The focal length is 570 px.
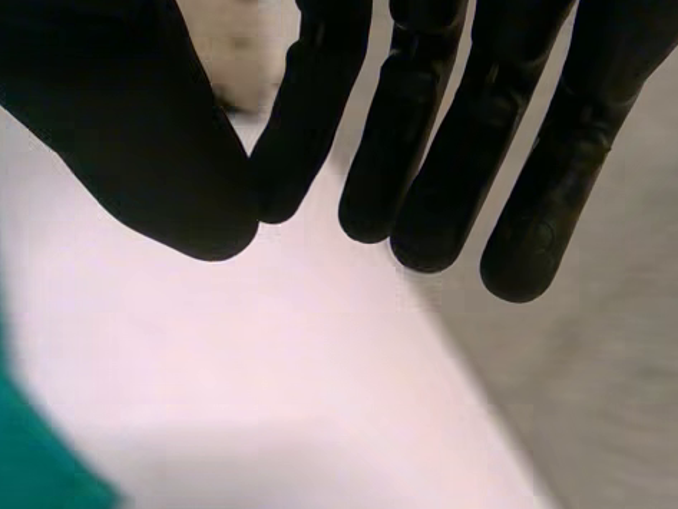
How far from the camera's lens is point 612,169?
21.83 inches

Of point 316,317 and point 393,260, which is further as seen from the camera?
point 393,260

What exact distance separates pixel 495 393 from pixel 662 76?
1.151ft

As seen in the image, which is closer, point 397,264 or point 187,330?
point 187,330

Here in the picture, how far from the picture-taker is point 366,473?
36.5 cm

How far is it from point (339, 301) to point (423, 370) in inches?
4.27

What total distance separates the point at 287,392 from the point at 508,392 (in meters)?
0.299

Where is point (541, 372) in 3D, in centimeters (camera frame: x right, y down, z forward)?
(20.4, 11.8, 56.0)

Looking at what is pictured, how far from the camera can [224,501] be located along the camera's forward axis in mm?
278

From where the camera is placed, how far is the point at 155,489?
0.258 metres

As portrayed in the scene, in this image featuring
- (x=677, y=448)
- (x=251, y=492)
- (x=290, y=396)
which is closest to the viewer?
(x=251, y=492)

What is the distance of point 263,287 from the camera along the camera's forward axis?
448mm

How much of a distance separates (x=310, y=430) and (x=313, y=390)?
0.125 ft

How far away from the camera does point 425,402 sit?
493mm

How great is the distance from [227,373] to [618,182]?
421 millimetres

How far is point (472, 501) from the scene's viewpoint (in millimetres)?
432

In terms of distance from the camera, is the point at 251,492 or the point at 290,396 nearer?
the point at 251,492

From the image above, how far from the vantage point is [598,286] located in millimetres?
540

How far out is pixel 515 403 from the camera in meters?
0.570

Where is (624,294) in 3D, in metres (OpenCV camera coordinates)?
(0.268, 0.038, 0.523)

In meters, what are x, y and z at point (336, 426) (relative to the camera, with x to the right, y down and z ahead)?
(-0.002, 0.118, 0.381)

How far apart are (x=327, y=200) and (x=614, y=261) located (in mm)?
325

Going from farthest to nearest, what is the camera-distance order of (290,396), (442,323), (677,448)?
1. (442,323)
2. (677,448)
3. (290,396)
